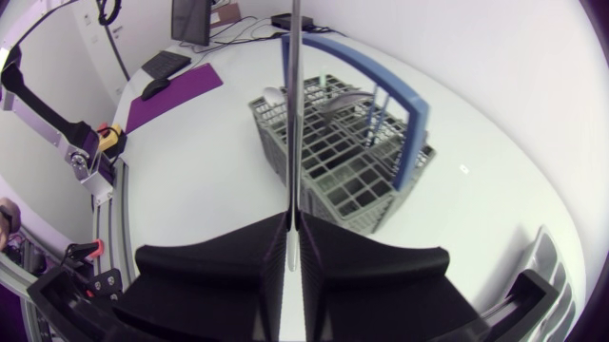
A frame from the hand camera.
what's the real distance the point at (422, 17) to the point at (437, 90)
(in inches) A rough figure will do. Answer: 9
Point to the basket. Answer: (343, 162)
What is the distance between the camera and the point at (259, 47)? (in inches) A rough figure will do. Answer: 31
